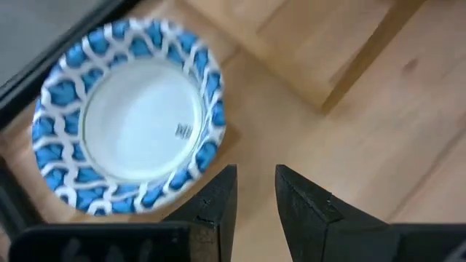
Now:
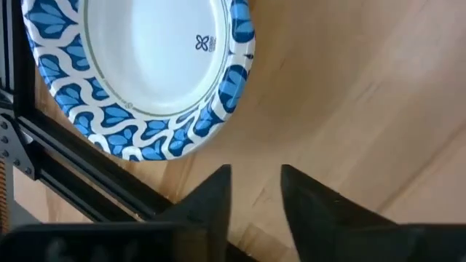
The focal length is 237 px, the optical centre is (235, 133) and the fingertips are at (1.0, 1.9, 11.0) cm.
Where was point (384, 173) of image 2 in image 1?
out of view
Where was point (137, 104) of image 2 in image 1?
[111, 170]
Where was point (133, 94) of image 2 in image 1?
[109, 163]
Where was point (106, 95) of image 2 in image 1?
[84, 157]
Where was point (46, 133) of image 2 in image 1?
out of view
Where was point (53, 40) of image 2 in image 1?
[58, 108]
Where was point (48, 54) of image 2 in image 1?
[48, 116]
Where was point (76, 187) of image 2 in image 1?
out of view
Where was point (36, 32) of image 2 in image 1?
[48, 99]
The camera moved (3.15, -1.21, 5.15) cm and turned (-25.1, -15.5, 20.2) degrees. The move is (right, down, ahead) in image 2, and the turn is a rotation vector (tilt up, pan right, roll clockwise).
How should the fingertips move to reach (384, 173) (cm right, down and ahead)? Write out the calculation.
Match in image 1: out of view, so can't triangulate
Depth by eye ≈ 16.0 cm
Right of the camera = (x - centre x) · depth / focal length = (384 - 235) · 16.0 / 237 = 10.1 cm
Down from the camera = (y - centre y) · depth / focal length = (173 - 133) · 16.0 / 237 = 2.7 cm
From the fingertips = (right, down, depth) - fingertips = (10.1, 2.7, 16.0) - (1.0, 1.9, 11.0) = (9.1, 0.8, 5.0) cm
Between the fingers? no
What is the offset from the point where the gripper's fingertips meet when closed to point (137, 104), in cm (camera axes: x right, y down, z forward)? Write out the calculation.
Match in image 1: (111, 170)
Lens distortion: small
Without the rotation = (111, 170) rotated by (25.1, 15.5, -20.2) degrees = (185, 94)
Shift in x = 185 - 137 = 48 px
Pixels from centre = 185 - 235 = -50 px
Depth = (focal length · move right - pixels from centre · move ahead) / shift = (237 · 3.15 - (-50) · 5.15) / 48 = (746.55 - (-257.5)) / 48 = 1004.05 / 48 = 20.9 cm
Right of the camera = (x - centre x) · depth / focal length = (137 - 235) · 20.9 / 237 = -8.6 cm
Down from the camera = (y - centre y) · depth / focal length = (104 - 133) · 20.9 / 237 = -2.6 cm
From the fingertips = (right, down, depth) - fingertips = (-8.6, -2.6, 20.9) - (1.0, 1.9, 11.0) = (-9.6, -4.5, 9.9) cm
Between the fingers? no
